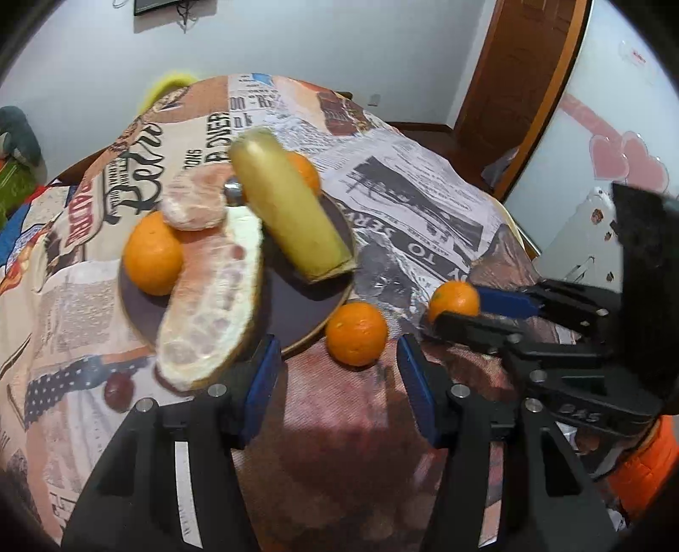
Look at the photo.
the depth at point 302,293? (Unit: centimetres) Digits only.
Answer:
18.3
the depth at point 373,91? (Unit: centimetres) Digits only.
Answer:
144.6
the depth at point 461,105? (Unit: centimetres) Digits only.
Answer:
169.7
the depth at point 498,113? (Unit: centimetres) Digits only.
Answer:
142.9
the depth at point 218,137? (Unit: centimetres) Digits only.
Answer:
33.7
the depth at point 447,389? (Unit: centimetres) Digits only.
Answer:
7.6
